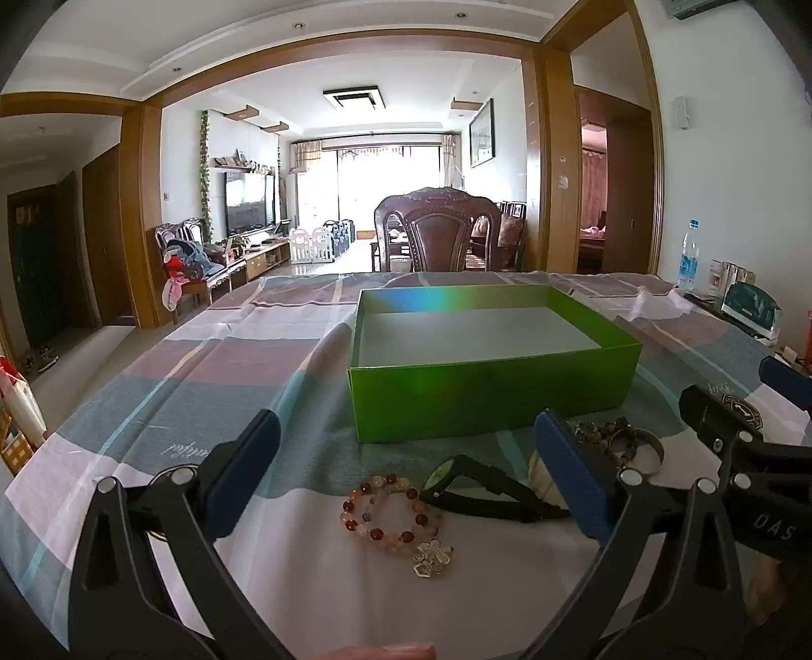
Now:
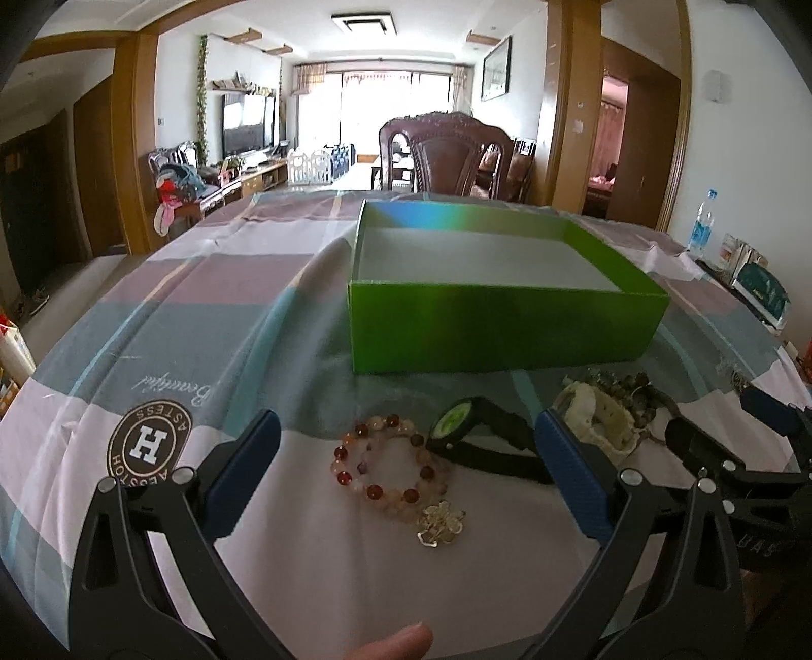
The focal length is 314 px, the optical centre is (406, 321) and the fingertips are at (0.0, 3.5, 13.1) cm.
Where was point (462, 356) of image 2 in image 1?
[453, 423]
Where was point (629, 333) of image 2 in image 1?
[608, 384]
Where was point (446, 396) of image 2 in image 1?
[437, 457]
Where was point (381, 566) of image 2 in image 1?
[384, 592]
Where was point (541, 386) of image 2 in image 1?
[523, 441]
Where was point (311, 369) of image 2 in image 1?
[321, 441]
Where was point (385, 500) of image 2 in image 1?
[386, 540]
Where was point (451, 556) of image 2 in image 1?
[444, 584]
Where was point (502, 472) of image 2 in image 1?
[487, 515]
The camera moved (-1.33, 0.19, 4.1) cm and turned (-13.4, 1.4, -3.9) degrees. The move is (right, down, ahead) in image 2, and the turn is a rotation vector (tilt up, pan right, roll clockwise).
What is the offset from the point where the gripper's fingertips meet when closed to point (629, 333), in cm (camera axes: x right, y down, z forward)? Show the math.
Same point in image 1: (608, 384)
Lens distortion: too large to triangulate
Depth: about 22.1 cm
Right of the camera: about 19.3 cm
Down from the camera: about 1.0 cm
From the fingertips = (right, down, depth) - fingertips = (19.3, 1.0, 22.1) - (0.0, 3.5, 13.1) = (19.3, -2.5, 9.0) cm
Between the fingers? no
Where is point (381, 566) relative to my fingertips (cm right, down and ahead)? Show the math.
Same point in image 1: (384, 592)
Lens distortion: too large to triangulate
Depth: about 11.2 cm
Right of the camera: about -1.1 cm
Down from the camera: about 11.4 cm
From the fingertips = (right, down, depth) - fingertips = (-1.1, 11.4, 11.2) - (0.0, 3.5, 13.1) = (-1.1, 7.9, -1.9) cm
Between the fingers? no
